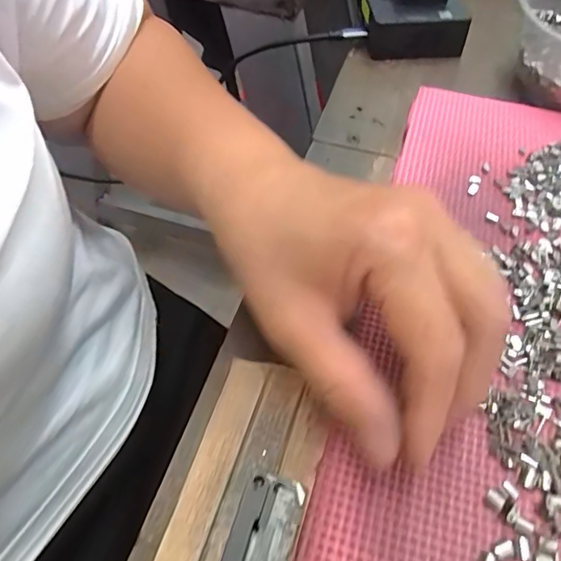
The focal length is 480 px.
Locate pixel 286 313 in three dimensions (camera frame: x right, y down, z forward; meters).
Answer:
(0.003, 0.010, 0.167)

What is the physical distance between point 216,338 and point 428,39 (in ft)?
1.02

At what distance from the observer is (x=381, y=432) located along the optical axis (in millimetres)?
165

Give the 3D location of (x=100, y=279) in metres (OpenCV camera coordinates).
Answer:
(-0.109, -0.003, 0.312)

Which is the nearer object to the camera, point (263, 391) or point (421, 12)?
point (263, 391)

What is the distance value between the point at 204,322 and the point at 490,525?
0.31 metres

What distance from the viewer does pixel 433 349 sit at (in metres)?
0.15

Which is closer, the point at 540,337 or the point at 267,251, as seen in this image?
the point at 267,251

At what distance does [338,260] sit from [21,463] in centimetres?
20.8

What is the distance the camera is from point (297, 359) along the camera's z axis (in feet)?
0.56

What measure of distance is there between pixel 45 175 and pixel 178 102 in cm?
7.4

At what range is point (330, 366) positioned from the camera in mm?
166

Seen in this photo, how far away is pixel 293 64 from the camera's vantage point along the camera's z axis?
62.8 cm

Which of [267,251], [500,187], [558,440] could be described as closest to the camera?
[267,251]

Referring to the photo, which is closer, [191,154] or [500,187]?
[191,154]

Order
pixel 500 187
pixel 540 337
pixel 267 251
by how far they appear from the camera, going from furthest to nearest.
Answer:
pixel 500 187, pixel 540 337, pixel 267 251

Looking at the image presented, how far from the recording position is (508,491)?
0.19 metres

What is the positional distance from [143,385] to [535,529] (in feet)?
0.75

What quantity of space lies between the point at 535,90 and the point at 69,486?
14.88 inches

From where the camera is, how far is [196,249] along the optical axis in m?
1.02

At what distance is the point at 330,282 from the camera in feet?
0.53

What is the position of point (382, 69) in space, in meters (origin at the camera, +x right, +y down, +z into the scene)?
(0.082, -0.169, 0.361)

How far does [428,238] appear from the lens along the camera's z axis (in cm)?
15.2
